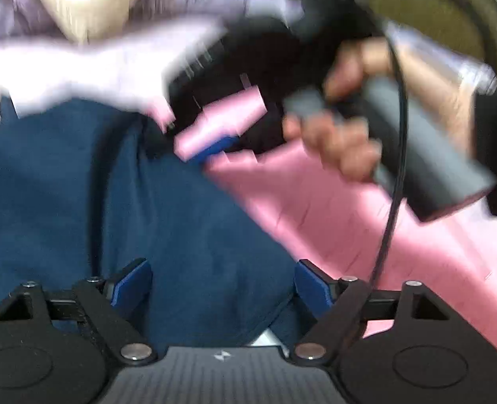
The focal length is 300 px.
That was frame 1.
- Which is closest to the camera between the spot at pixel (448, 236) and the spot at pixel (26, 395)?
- the spot at pixel (26, 395)
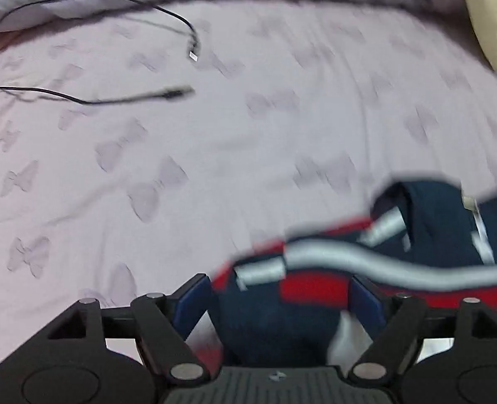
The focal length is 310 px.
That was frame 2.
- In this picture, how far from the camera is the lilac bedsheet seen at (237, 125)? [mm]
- The depth is 268 millimetres.
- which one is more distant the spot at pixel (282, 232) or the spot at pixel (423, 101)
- That would be the spot at pixel (423, 101).
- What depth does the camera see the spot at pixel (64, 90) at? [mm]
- The depth is 297 millimetres.
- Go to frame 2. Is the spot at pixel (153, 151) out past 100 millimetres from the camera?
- Yes
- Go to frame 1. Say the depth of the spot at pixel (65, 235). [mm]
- I'd say 135 millimetres.
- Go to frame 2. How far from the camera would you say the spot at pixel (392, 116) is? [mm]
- It's roughly 299 millimetres from the lens.
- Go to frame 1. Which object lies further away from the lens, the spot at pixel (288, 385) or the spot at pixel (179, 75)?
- The spot at pixel (179, 75) is farther.
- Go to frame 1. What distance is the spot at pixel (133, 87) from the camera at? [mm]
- The spot at pixel (133, 87) sits about 304 millimetres away.
